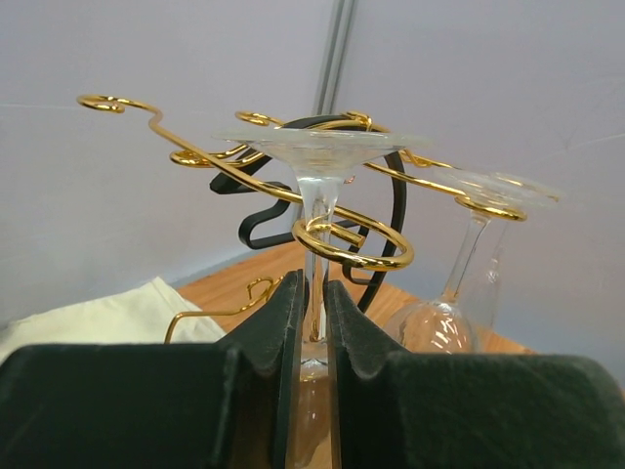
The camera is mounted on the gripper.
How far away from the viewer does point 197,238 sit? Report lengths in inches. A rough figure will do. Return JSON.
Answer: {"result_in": 23}
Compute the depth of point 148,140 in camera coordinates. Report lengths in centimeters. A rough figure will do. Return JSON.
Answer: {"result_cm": 46}
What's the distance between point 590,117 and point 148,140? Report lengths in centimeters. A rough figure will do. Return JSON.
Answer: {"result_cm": 59}
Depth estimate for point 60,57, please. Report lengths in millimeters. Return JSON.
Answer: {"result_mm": 350}
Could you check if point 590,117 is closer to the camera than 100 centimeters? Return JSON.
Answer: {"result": true}
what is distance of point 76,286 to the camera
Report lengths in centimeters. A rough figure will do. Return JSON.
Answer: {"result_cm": 45}
